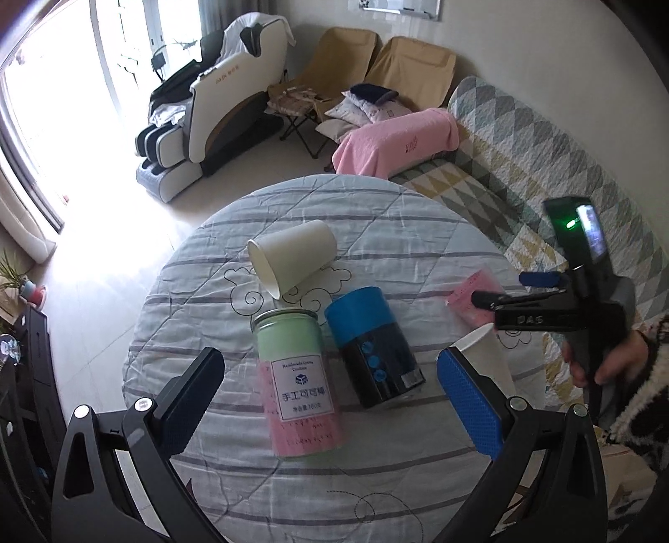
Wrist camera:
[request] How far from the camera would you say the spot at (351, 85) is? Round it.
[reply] Around 136 cm
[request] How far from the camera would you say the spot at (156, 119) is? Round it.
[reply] Around 125 cm
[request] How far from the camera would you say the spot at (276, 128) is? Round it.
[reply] Around 179 cm
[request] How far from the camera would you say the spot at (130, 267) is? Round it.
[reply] Around 118 cm
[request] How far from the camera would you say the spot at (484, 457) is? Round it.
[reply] Around 20 cm
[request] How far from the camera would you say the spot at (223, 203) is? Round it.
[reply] Around 142 cm
